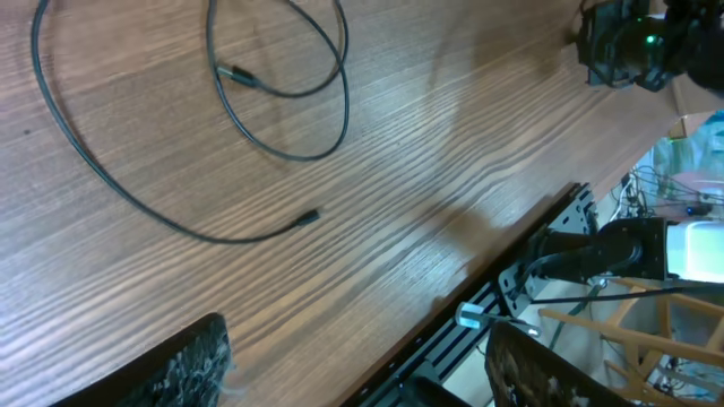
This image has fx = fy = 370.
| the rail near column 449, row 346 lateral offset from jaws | right 4 in |
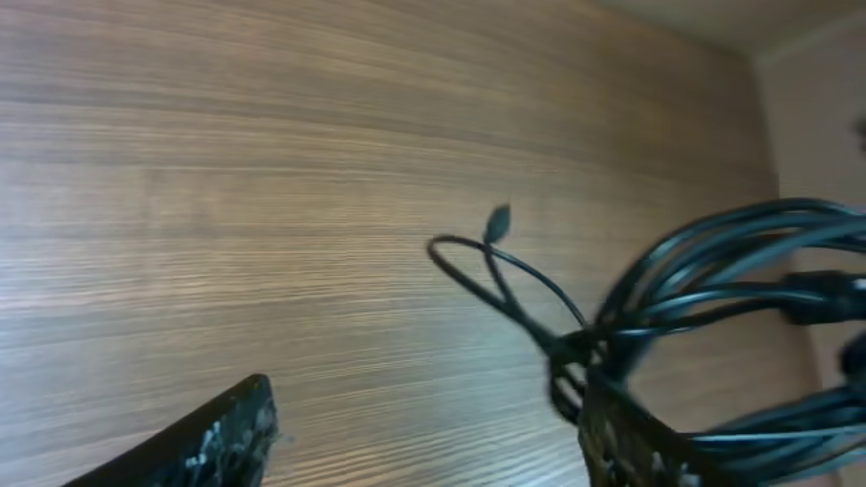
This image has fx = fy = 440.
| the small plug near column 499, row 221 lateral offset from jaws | right 3 in |
